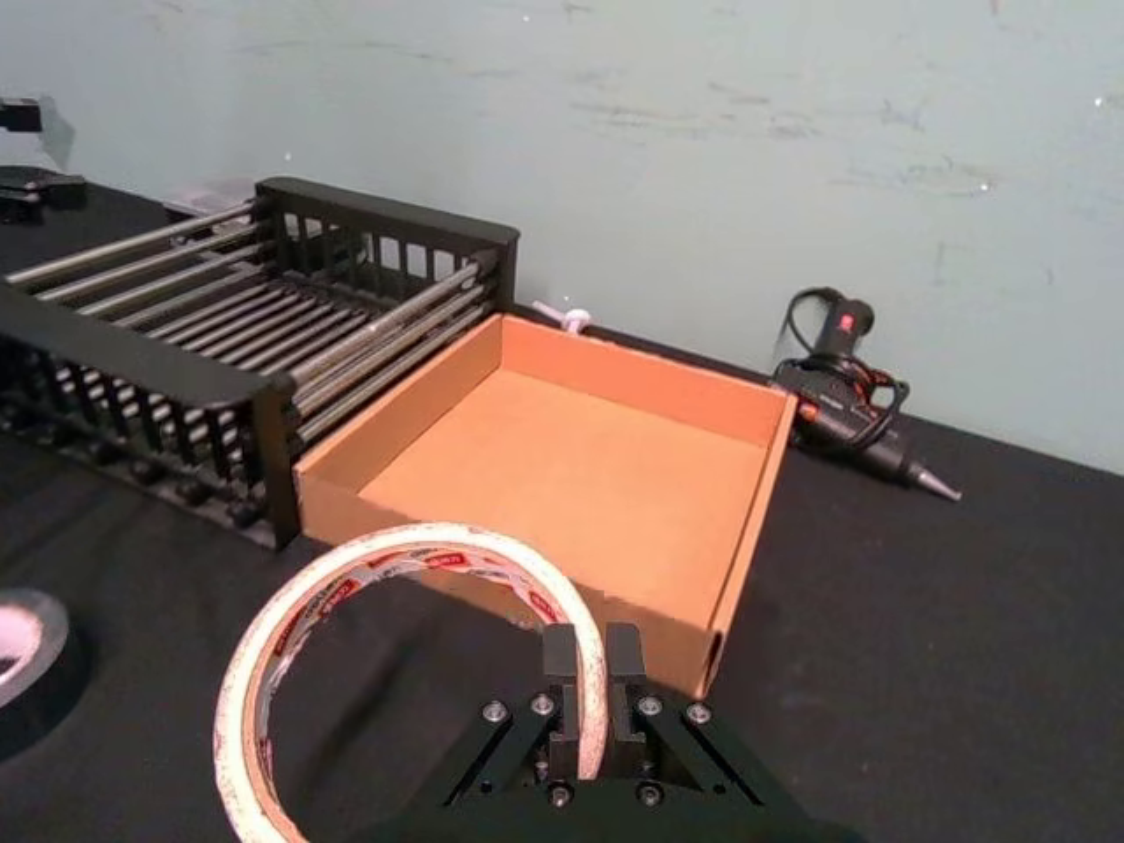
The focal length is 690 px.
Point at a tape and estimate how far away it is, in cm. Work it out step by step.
Location: (44, 668)
Edge pixels: (43, 594), (43, 734)
Size in the image = 734 - 594 = 140 px
Real size: about 5.2 cm
Depth = focal length * real size / size in the image = 690 * 5.2 / 140 = 25.6 cm
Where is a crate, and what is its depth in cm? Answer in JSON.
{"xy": [185, 355], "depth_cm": 29.4}
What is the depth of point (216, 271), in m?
0.496
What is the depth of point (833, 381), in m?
0.422
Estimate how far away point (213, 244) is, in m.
0.481
